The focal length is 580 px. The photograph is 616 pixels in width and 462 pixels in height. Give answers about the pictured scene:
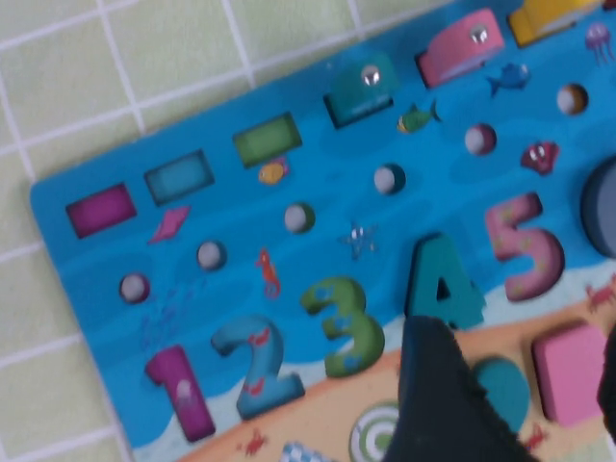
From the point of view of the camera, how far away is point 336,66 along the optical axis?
23.1 cm

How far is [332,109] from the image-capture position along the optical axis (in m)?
0.232

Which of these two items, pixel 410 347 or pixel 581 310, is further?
pixel 581 310

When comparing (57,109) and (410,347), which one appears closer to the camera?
(410,347)

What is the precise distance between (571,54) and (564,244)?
2.99 inches

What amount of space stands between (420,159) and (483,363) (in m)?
0.084

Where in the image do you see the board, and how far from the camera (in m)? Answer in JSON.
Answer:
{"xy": [193, 221], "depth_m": 0.233}

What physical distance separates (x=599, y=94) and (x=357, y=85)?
4.16 inches

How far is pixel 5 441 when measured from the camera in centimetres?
23.8

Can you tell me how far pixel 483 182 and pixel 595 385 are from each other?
0.090m

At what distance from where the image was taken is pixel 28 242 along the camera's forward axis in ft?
0.781

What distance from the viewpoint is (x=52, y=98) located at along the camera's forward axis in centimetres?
23.8

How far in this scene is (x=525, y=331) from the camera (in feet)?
0.770

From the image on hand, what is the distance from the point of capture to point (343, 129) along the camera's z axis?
23.2cm

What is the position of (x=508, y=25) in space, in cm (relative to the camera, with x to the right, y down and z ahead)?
(7.8, -8.3, 23.1)

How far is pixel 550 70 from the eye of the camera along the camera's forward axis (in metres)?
0.234

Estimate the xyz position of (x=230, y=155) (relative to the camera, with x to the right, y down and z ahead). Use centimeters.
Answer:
(-3.1, -3.3, 23.3)
